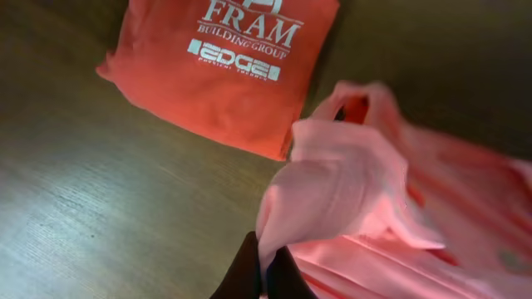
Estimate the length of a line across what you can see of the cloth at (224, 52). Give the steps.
Real span ≈ 19.4 cm
Edge pixels: (124, 17), (309, 82)
Span in pixels = √((309 - 124)² + (82 - 17)²) = 196 px
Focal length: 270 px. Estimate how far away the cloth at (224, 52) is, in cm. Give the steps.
Distance from the camera = focal length × real span / span in pixels = 270 × 19.4 / 196 = 26.7 cm
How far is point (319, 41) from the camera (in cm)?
28.6
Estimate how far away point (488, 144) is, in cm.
29.7
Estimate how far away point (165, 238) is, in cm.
32.2
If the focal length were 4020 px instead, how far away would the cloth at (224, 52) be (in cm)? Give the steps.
Distance from the camera = focal length × real span / span in pixels = 4020 × 19.4 / 196 = 397.9 cm
